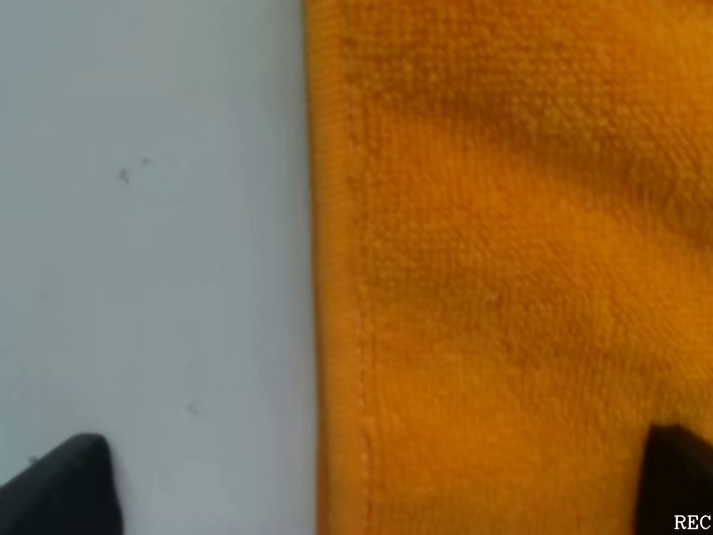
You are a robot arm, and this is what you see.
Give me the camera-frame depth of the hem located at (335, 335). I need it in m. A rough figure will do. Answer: 0.11
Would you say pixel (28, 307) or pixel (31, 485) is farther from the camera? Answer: pixel (28, 307)
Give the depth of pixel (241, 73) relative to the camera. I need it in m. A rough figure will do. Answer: 0.10
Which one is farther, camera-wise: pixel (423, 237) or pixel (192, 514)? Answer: pixel (192, 514)
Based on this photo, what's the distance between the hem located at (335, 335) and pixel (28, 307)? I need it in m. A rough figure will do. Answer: 0.05
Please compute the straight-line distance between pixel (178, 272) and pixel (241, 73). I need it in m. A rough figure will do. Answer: 0.03
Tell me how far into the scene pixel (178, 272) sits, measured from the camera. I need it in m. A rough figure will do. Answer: 0.11
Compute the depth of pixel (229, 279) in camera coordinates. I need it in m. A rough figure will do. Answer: 0.11
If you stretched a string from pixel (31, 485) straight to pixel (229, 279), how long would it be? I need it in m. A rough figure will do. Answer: 0.04
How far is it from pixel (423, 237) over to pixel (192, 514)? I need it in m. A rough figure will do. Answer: 0.07
